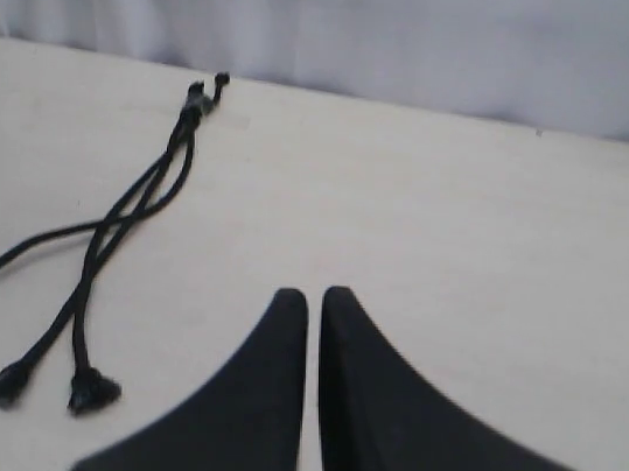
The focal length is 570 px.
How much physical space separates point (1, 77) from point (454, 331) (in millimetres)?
573

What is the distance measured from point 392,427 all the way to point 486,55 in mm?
645

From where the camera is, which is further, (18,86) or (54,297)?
(18,86)

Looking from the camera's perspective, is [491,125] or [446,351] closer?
[446,351]

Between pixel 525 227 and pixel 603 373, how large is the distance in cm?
15.7

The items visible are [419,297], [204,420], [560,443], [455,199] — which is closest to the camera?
[204,420]

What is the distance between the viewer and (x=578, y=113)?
66.3 cm

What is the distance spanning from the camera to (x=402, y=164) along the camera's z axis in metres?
0.578

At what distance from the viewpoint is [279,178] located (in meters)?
0.535

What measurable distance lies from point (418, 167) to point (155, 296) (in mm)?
299

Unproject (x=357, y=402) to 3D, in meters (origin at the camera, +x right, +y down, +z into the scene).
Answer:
(0.005, 0.021, 0.076)

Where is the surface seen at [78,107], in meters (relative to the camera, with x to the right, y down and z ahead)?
(-0.253, -0.137, 0.606)

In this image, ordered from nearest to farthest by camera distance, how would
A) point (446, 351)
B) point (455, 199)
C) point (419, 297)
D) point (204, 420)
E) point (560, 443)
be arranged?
point (204, 420) < point (560, 443) < point (446, 351) < point (419, 297) < point (455, 199)

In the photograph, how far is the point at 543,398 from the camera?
0.366 meters

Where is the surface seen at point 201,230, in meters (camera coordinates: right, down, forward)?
(-0.091, -0.004, 0.462)

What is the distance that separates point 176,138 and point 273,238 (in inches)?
6.95

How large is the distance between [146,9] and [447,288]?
0.511 meters

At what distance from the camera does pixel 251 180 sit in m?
0.528

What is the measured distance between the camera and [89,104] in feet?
2.021

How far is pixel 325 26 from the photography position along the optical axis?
2.168ft

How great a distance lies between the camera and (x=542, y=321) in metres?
0.420

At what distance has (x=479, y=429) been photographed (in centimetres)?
7.0

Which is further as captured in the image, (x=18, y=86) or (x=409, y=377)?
(x=18, y=86)
